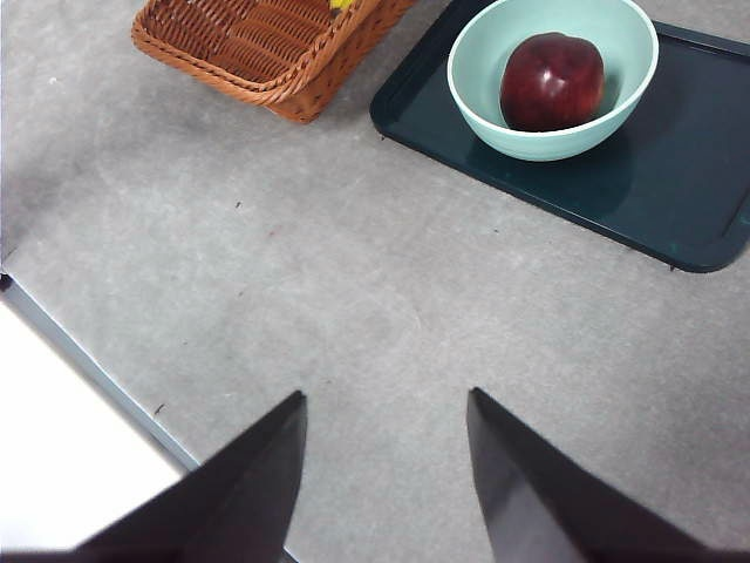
Suppose the planner flips the frame vertically. Which side, left or right, holds the green bowl located at [621, 29]?
(A) left
(B) right
Answer:
(B) right
If this picture were projected onto a translucent screen, which side would the dark tray located at [662, 188] be on for someone watching from behind it: right or left?
(A) right
(B) left
Answer:
(B) left
